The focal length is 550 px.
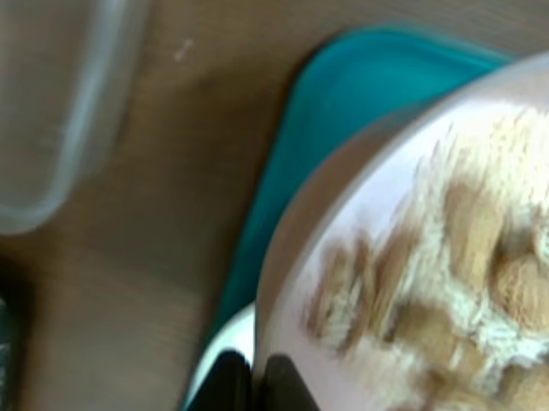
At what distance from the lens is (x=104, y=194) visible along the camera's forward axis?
0.303 m

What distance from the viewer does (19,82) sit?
0.954ft

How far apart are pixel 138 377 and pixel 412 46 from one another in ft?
0.787

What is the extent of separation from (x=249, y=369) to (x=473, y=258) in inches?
2.77

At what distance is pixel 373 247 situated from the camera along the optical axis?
0.128 m

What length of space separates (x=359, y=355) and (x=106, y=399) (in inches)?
9.63

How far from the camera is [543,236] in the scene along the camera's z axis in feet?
0.437

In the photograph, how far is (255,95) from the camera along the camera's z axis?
11.50 inches

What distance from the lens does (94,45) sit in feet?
0.941

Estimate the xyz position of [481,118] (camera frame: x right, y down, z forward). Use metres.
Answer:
(0.045, -0.019, 0.121)

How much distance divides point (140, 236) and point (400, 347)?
0.671 feet

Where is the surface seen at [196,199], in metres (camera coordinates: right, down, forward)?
(-0.043, -0.003, 0.304)

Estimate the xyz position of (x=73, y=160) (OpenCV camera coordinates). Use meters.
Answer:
(-0.111, -0.025, 0.300)

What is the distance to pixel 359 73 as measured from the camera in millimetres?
283

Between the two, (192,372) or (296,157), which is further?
(192,372)

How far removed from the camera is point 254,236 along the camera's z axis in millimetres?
296

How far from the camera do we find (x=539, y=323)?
0.446ft

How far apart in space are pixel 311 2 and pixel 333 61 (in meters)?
0.034

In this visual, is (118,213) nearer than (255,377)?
No

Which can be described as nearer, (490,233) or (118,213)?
(490,233)

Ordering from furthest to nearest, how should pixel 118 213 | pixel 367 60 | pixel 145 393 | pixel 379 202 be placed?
pixel 145 393, pixel 118 213, pixel 367 60, pixel 379 202

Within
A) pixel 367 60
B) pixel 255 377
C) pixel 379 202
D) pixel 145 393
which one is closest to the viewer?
pixel 255 377

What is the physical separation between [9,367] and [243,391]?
293mm
